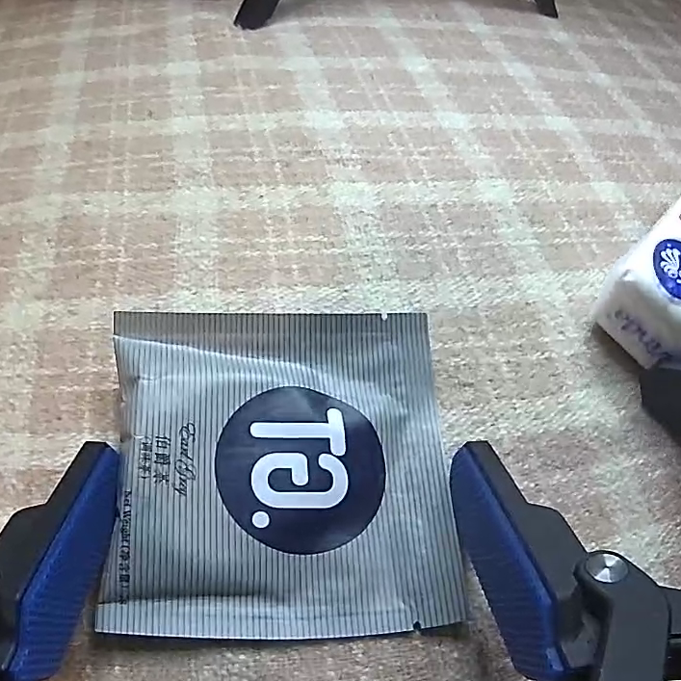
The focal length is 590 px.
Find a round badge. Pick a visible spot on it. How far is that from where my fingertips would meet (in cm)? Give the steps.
Where the fingertips would meet: at (288, 449), depth ≈ 13.1 cm
Round badge: at (296, 461), depth ≈ 11.7 cm
Ahead = object depth - fingertip depth = 11.7 - 13.1 = -1.4 cm
Right of the fingertips ≈ 0.2 cm
Down from the fingertips ≈ -0.1 cm
Distance = √(ahead² + right² + down²) = √((-1.4)² + 0.2² + (-0.1)²) = 1.4 cm
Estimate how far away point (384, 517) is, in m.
0.12
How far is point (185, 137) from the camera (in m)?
0.20
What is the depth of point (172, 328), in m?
0.12
